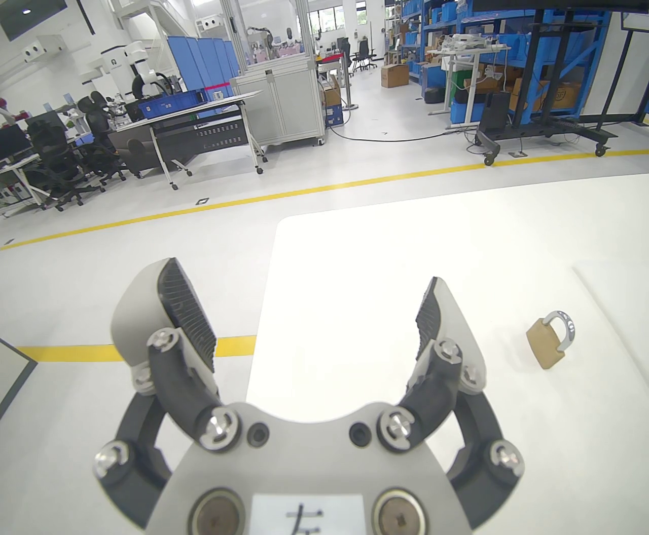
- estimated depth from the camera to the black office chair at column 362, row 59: 595.3 cm
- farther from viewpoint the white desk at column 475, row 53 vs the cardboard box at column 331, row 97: the cardboard box
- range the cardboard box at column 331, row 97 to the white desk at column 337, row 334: 384.7 cm
